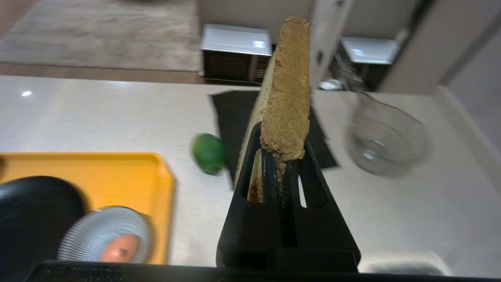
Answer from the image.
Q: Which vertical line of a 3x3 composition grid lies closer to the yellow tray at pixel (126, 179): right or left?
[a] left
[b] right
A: [a] left
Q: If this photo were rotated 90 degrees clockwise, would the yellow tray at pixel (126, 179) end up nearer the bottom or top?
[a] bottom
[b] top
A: [b] top
